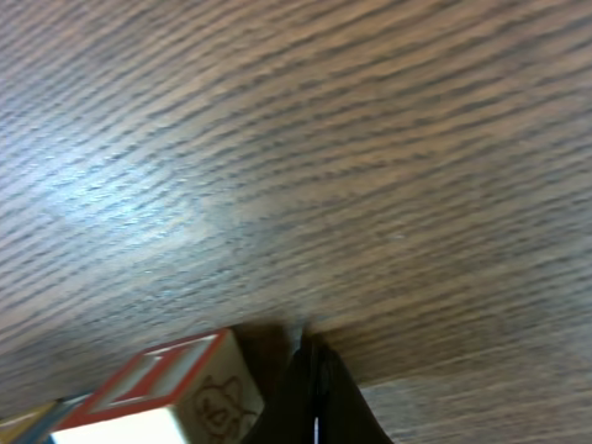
<question>Give me the range from the camera to pixel (518,416). I need it in cm.</question>
<answer>Looks like 8.9cm.</answer>
<question>Please tell me the depth of pixel (579,281) as seen from the camera. I need it in cm.</question>
<answer>That's 7.9cm.</answer>
<question>Could you check if pixel (418,80) is closer to the camera than 10cm?</question>
<answer>Yes</answer>
<question>Say the depth of pixel (410,336). I need it in cm.</question>
<answer>Approximately 9.1cm.</answer>
